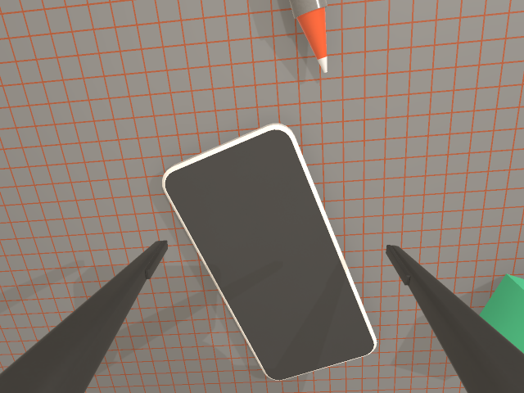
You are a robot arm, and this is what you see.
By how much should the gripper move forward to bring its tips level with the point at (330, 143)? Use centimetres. Approx. 4.2 centimetres.
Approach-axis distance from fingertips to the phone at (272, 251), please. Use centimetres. 3.5 centimetres from the fingertips.
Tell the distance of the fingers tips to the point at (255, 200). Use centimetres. 3.7 centimetres.
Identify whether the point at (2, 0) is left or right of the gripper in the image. Looks like left.
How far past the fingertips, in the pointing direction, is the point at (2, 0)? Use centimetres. Still 4.3 centimetres.
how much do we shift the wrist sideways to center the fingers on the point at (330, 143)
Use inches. 1.1 inches to the right, approximately.
